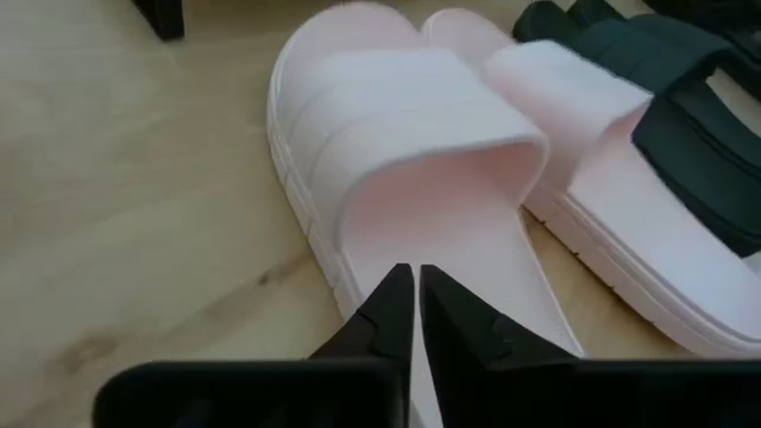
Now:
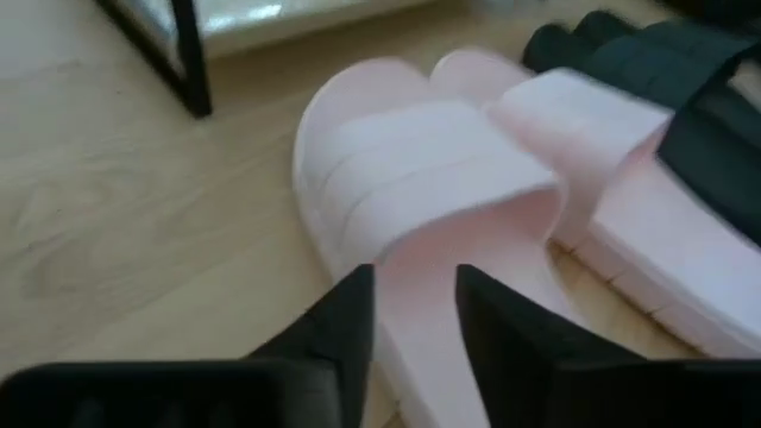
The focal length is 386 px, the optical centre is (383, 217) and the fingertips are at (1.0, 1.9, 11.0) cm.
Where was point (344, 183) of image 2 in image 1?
[321, 113]
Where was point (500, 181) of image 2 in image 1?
[481, 131]
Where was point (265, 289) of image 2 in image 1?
[229, 223]
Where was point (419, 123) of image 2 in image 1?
[404, 66]
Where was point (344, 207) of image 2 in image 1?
[319, 136]
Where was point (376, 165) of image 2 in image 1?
[356, 99]
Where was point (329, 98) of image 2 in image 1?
[313, 33]
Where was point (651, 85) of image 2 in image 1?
[635, 68]
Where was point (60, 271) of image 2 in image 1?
[4, 179]
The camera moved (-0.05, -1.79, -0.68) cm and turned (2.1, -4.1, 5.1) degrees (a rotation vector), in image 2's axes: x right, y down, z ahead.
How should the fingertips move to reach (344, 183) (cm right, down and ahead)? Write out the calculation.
Same point in image 1: (321, 113)
Lens distortion: small
Without the rotation = (321, 113) rotated by (-2.1, 4.1, -5.1) degrees = (341, 134)
Parallax in y = 134 - 183 = -49 px
Pixels from centre = 134 - 217 = -83 px
Depth = (focal length · move down - pixels from centre · move ahead) / parallax = (386 · (-1.79) - (-83) · (-0.68)) / (-49) = (-690.94 - 56.44) / (-49) = -747.38 / (-49) = 15.3 cm
Right of the camera = (x - centre x) · depth / focal length = (344 - 383) · 15.3 / 386 = -1.5 cm
Down from the camera = (y - centre y) · depth / focal length = (183 - 217) · 15.3 / 386 = -1.3 cm
Offset = (right, down, depth) - fingertips = (-1.5, -1.3, 15.3) - (1.0, 1.9, 11.0) = (-2.5, -3.2, 4.3) cm
Between the fingers? no
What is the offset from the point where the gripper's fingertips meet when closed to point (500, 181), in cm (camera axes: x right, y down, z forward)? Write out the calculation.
Same point in image 1: (481, 131)
Lens distortion: small
Without the rotation = (481, 131) rotated by (-2.1, 4.1, -5.1) degrees = (502, 134)
Parallax in y = 134 - 181 = -47 px
Pixels from centre = 134 - 217 = -83 px
Depth = (focal length · move down - pixels from centre · move ahead) / parallax = (386 · (-1.79) - (-83) · (-0.68)) / (-47) = (-690.94 - 56.44) / (-47) = -747.38 / (-47) = 15.9 cm
Right of the camera = (x - centre x) · depth / focal length = (500 - 383) · 15.9 / 386 = 4.8 cm
Down from the camera = (y - centre y) · depth / focal length = (181 - 217) · 15.9 / 386 = -1.5 cm
Offset = (right, down, depth) - fingertips = (4.8, -1.5, 15.9) - (1.0, 1.9, 11.0) = (3.8, -3.4, 4.9) cm
Between the fingers? no
